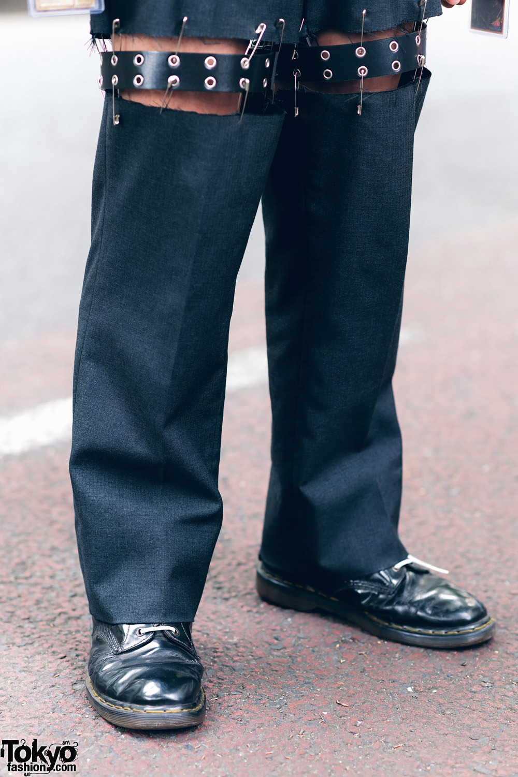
1. how far is the white shoelace @ (419, 564) from the black patent leather shoe @ (391, 606) in real life
Give it in centimeters. Digits only.
8
2. How far back from the lens is the white shoelace @ (419, 564), in centimeters? Digits only.
157
3. camera to the black patent leather shoe @ (391, 606) distance pls
Give it in centimeters. Digits only.
150
4. What's the depth to the dark gray trouser leg @ (159, 351), in centimeters? Digits only.
130
